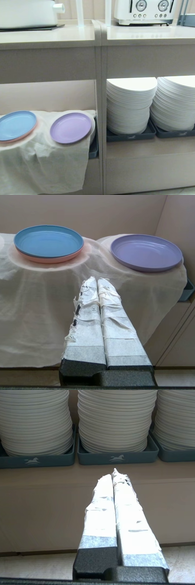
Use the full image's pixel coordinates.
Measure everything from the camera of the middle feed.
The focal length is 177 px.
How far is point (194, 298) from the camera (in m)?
0.474
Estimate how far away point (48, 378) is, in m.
0.724
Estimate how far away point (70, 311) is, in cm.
46.5
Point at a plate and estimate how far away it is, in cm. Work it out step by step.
Location: (146, 251)
Edges: (110, 249), (182, 257)
Apparent span = sqrt((182 - 110)**2 + (257 - 249)**2) = 72 px
Physical span ~ 19.6 cm
Depth = focal length * physical span / apparent span = 177 * 19.6 / 72 = 48.2 cm
